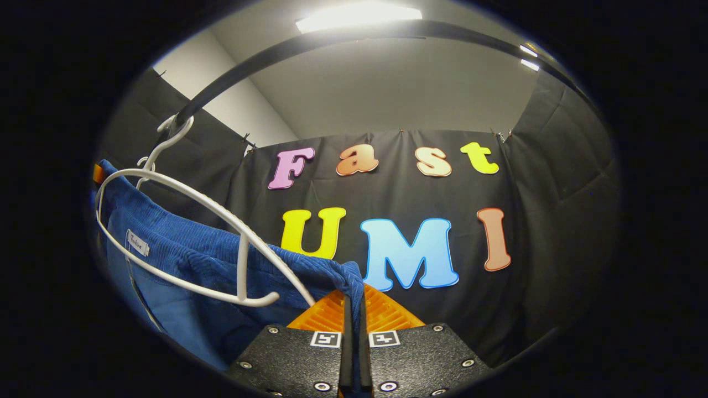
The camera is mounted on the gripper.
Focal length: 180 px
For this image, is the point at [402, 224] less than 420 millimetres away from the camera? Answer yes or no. no
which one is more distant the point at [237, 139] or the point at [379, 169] the point at [237, 139]
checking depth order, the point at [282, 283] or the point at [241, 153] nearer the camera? the point at [282, 283]
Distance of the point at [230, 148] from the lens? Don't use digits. one thousand twenty-three millimetres
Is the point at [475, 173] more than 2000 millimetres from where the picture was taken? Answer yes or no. no
